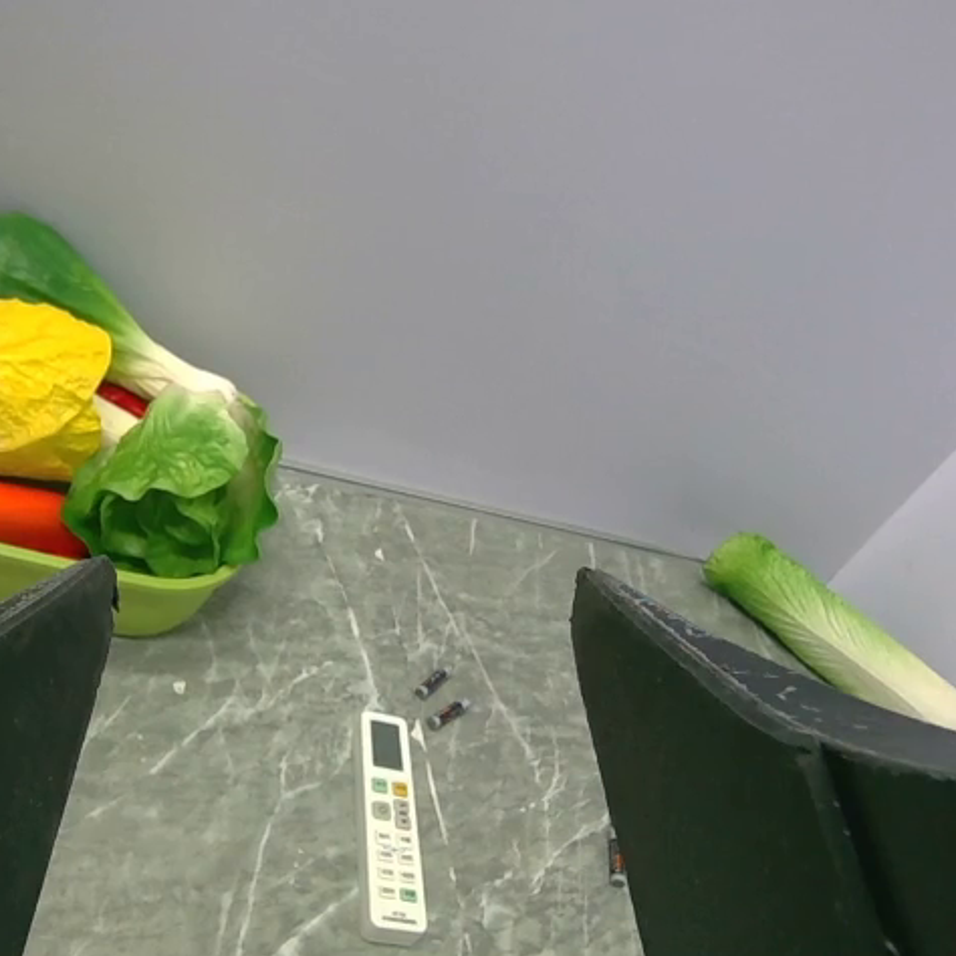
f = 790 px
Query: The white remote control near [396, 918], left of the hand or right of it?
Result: right
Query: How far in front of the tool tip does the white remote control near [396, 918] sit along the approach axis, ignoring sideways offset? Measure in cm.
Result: 1.8 cm
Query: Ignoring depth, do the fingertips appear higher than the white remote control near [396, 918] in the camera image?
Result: yes
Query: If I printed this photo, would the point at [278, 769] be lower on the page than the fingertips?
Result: yes
